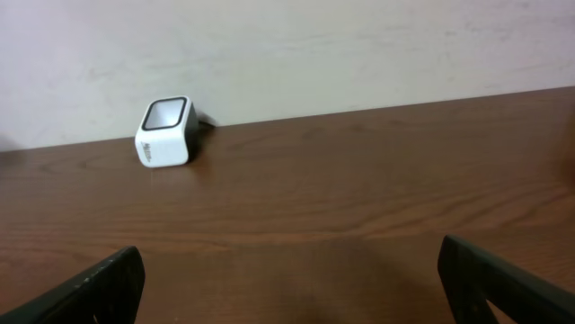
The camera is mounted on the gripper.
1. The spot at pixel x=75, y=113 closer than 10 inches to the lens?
No
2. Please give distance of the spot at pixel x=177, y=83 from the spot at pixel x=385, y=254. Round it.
Around 19 inches
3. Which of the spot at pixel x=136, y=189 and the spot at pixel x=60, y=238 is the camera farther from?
The spot at pixel x=136, y=189
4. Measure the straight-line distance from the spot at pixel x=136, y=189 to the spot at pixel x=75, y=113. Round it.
Around 12 inches
